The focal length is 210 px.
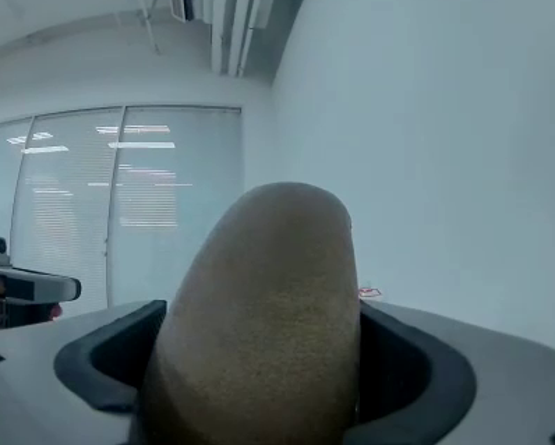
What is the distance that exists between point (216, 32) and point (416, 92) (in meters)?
1.69

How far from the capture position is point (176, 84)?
5.412 ft

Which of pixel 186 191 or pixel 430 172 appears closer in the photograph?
pixel 430 172

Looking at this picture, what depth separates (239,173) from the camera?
1.73 metres

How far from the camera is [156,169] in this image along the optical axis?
1563mm

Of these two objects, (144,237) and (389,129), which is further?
(144,237)

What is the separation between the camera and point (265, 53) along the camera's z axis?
1.89 m

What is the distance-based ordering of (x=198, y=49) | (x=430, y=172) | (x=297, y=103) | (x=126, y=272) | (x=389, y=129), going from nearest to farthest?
1. (x=430, y=172)
2. (x=389, y=129)
3. (x=297, y=103)
4. (x=126, y=272)
5. (x=198, y=49)

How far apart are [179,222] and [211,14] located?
1.71 meters

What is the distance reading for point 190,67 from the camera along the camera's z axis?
66.67 inches

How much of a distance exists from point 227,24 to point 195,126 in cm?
92.4

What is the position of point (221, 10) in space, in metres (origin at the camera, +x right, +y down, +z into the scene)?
(-0.388, -1.557, 1.071)

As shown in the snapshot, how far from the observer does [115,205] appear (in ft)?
4.74

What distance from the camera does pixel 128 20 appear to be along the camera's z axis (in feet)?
4.62

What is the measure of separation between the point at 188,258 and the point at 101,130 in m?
1.46

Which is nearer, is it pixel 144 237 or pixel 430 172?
pixel 430 172

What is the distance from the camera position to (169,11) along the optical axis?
4.852 ft

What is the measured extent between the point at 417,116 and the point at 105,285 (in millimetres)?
2118

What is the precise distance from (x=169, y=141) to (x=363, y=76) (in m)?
1.61

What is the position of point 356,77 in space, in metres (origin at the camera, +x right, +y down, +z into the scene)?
(0.307, -0.533, 0.663)

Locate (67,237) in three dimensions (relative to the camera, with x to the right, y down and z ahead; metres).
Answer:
(-1.772, 0.181, 1.313)

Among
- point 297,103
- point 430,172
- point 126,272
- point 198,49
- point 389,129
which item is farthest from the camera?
point 198,49

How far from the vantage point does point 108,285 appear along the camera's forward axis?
137.8 centimetres
